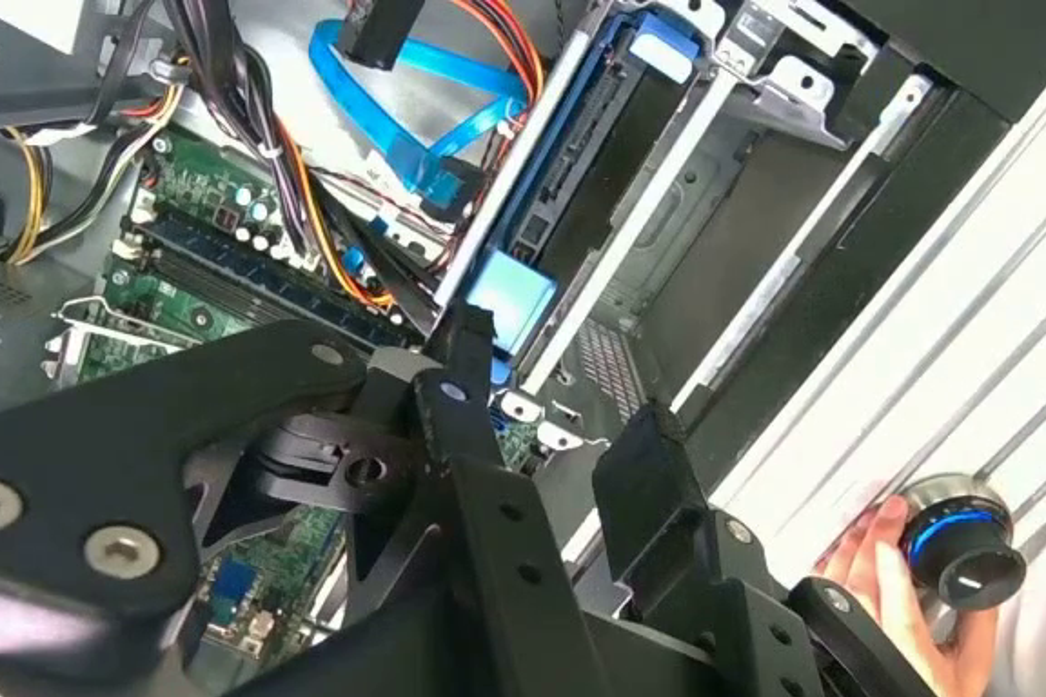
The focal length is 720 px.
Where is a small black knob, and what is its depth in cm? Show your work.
Location: (957, 536)
Edge pixels: (939, 476), (980, 609)
Span in pixels = sqrt((980 - 939)^2 + (609 - 476)^2) = 139 px
Physical span ≈ 7.7 cm
Distance from the camera = focal length * physical span / span in pixels = 720 * 7.7 / 139 = 39.9 cm
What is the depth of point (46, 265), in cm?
36.0
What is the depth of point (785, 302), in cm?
20.0
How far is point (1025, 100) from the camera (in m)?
0.173
